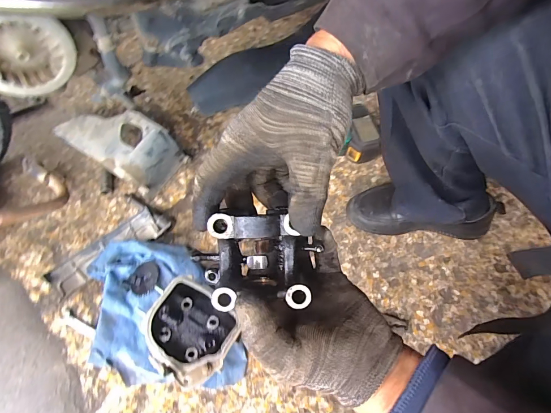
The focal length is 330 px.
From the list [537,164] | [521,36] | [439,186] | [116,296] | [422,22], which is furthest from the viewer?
[116,296]

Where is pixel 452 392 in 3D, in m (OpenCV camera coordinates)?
(0.112, 0.118, 0.209)

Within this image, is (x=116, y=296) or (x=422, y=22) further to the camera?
(x=116, y=296)

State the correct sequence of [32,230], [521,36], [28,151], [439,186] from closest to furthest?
[521,36]
[439,186]
[32,230]
[28,151]

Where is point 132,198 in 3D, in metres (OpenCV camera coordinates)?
(-0.292, -0.016, 0.672)

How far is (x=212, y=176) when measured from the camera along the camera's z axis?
0.228m

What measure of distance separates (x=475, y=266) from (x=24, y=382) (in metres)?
0.804

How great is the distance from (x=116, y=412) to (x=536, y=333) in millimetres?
566

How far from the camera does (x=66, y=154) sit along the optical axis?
72.8 cm

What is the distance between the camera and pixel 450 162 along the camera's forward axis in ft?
1.436

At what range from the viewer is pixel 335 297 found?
26.3 centimetres

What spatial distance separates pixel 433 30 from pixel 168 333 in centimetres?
51.3

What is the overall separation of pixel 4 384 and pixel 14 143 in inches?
19.70

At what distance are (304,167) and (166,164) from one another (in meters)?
0.527

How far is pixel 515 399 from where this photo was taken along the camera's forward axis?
0.683 ft

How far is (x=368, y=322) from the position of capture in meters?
0.242

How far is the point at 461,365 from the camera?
0.229 meters

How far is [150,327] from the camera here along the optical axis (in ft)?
1.669

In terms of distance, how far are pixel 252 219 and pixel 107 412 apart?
0.486 metres

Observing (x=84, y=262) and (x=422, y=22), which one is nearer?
(x=422, y=22)

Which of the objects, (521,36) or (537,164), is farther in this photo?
(537,164)

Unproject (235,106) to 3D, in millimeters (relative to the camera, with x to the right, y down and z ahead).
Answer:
(-97, -239, 789)

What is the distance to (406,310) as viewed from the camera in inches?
23.06
